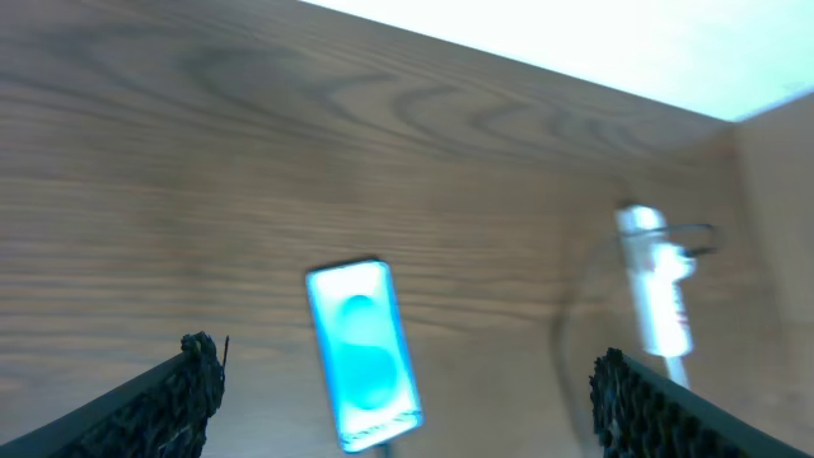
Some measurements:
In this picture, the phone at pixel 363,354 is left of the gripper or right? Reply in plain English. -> Relative to the end effector, the phone at pixel 363,354 falls on the left.
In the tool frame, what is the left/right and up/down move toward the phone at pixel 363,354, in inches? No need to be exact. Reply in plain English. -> Aligning the claw with the phone at pixel 363,354 in gripper coordinates takes 2 in to the left and 7 in down.
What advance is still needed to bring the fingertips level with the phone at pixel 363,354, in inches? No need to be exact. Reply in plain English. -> The gripper's remaining advance to be level with the phone at pixel 363,354 is 8 in.
